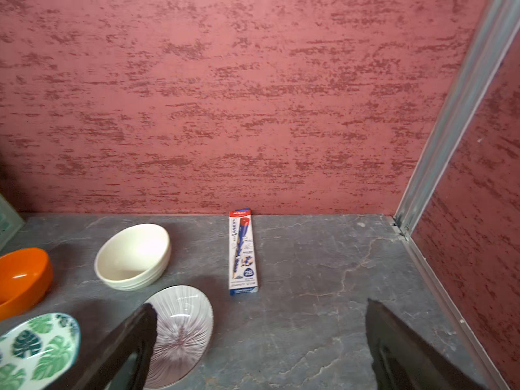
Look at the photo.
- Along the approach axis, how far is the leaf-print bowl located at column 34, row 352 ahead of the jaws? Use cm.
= 11
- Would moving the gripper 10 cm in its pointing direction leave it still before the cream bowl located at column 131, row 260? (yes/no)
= yes
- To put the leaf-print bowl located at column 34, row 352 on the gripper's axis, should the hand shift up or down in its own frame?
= down
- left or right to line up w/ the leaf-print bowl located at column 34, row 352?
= left
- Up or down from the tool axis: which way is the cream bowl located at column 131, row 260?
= down
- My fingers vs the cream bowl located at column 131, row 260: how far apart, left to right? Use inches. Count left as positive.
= +9
